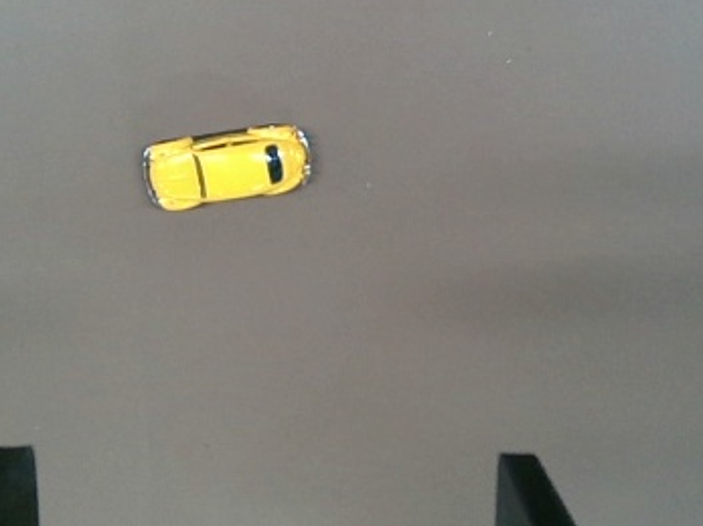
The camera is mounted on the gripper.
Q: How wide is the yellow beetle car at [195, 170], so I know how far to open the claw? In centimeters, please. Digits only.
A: 4
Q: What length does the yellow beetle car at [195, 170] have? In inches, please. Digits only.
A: 4
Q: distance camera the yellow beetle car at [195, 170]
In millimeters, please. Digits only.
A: 514
